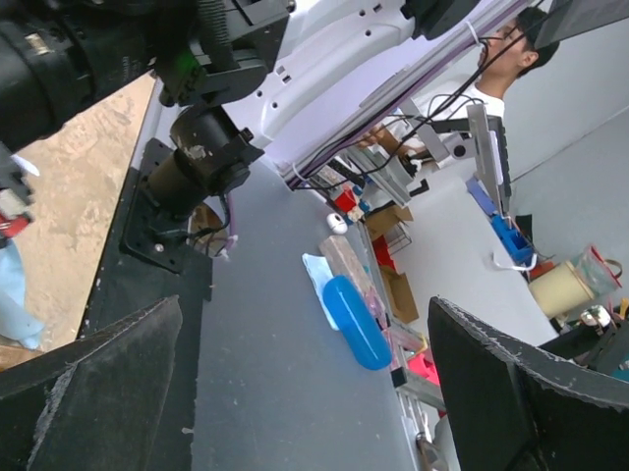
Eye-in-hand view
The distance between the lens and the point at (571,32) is 0.71 m.
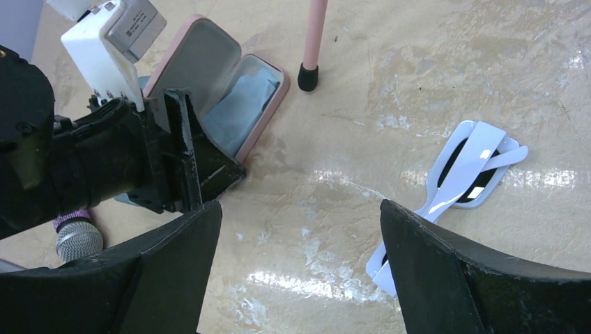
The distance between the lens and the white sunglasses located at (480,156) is 0.21 m.
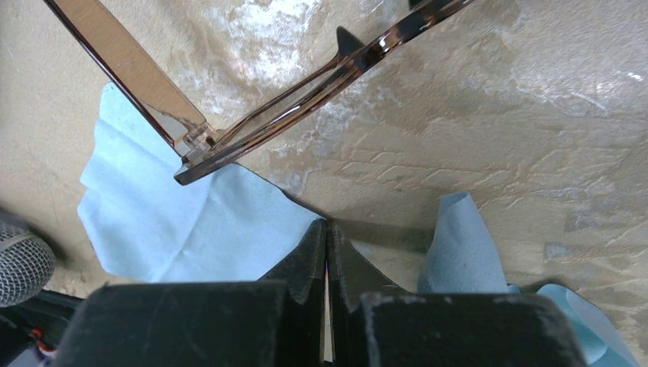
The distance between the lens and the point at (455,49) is 0.10 m.
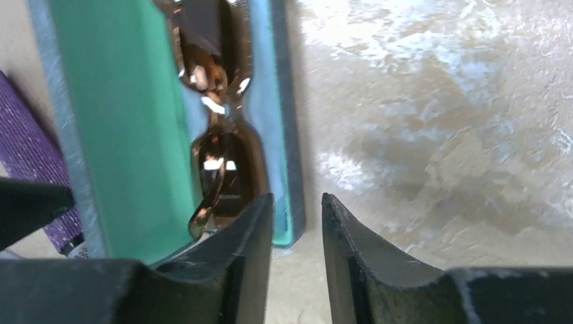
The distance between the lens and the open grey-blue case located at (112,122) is 0.17 m.
